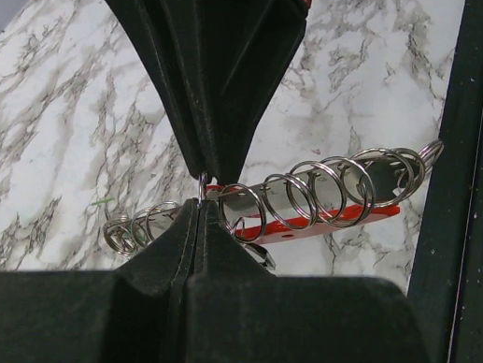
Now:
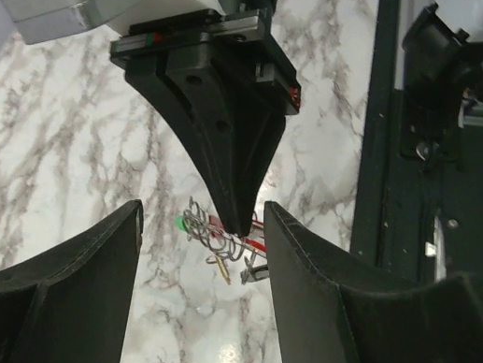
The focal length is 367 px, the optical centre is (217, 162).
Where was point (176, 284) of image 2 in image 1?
hidden
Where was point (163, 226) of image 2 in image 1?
[169, 190]
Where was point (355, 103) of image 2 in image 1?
[437, 60]
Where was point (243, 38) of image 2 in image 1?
moved
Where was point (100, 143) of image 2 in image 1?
[114, 92]
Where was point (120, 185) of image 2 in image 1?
[127, 139]
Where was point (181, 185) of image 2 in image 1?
hidden
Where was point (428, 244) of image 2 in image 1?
out of view
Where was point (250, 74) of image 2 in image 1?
moved
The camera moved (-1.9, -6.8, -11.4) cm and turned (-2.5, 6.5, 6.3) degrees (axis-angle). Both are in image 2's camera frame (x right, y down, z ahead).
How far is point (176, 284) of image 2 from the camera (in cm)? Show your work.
Same point in image 1: hidden, so can't triangulate
Depth ≈ 47.4 cm
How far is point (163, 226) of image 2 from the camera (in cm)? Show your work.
Same point in image 1: (169, 190)
Lens distortion: small
Corrected for the turn = (169, 190) rotated by (2.5, -6.5, -6.3) degrees = (129, 182)
Parallax in y = 182 - 226 = -44 px
Pixels from centre = 182 - 162 = 20 px
Depth = (focal length × move down - pixels from centre × move ahead) / parallax = (367 × (-6.8) - 20 × (-11.4)) / (-44) = (-2495.6 - (-228)) / (-44) = -2267.6 / (-44) = 51.5 cm
